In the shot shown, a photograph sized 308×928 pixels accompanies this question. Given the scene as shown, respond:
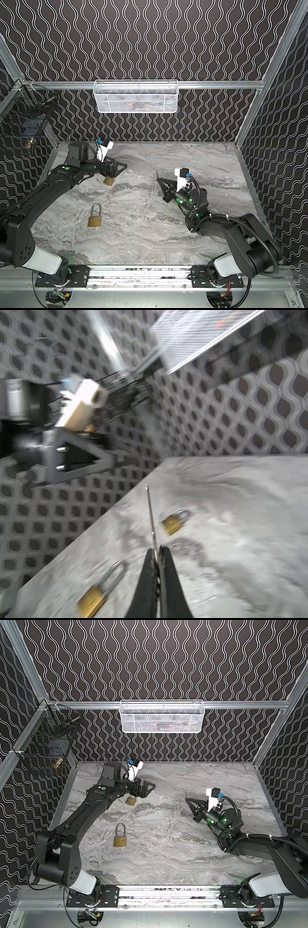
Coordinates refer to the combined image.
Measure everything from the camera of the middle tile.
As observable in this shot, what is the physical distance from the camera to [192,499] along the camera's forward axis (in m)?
0.488

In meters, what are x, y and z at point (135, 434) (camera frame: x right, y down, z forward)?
(-0.092, -0.139, 0.845)

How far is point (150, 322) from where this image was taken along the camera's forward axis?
0.567 meters

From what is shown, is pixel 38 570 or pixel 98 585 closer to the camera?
pixel 98 585

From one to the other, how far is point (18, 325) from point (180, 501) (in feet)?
2.530

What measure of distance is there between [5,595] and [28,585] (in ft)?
0.298

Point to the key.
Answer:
(150, 513)

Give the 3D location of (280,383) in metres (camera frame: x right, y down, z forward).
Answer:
(0.305, -0.180, 0.401)

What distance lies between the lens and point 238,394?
0.491 meters

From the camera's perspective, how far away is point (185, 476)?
615mm

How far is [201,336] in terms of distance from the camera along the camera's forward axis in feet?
1.163

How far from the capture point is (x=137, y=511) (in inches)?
23.07

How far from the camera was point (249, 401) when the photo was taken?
1.560 feet

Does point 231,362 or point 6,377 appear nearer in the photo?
point 231,362

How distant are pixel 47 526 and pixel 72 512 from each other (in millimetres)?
93

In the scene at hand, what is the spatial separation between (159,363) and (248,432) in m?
0.398

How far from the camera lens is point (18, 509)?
609 mm

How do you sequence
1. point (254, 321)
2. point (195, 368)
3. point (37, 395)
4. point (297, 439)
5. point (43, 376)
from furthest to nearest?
point (43, 376) > point (195, 368) > point (297, 439) > point (254, 321) > point (37, 395)
